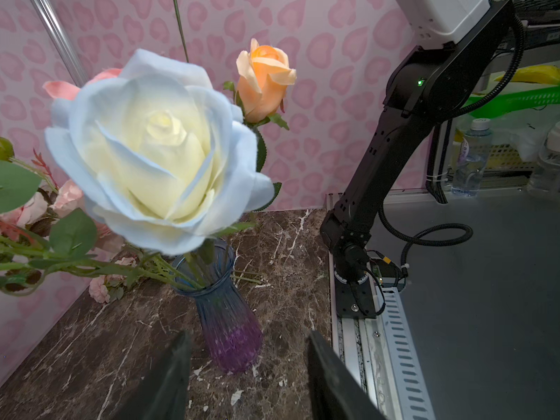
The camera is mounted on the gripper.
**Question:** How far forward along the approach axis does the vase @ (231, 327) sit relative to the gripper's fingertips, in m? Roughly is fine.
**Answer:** About 0.20 metres.

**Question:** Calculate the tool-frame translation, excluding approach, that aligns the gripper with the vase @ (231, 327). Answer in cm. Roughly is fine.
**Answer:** Left: 3 centimetres, down: 24 centimetres.

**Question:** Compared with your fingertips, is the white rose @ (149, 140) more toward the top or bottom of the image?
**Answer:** Top.

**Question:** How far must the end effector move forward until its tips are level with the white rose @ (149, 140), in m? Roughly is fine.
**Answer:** About 0.02 metres.

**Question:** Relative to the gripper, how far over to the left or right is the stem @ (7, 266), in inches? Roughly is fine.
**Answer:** Left: 6 inches.

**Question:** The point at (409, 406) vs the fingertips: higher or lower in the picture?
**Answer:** Lower.

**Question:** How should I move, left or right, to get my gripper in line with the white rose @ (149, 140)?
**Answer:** Left.

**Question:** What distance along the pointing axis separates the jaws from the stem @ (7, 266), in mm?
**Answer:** About 52 millimetres.

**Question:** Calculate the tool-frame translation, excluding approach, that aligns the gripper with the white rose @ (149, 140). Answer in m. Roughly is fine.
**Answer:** Left: 0.03 metres, up: 0.07 metres.

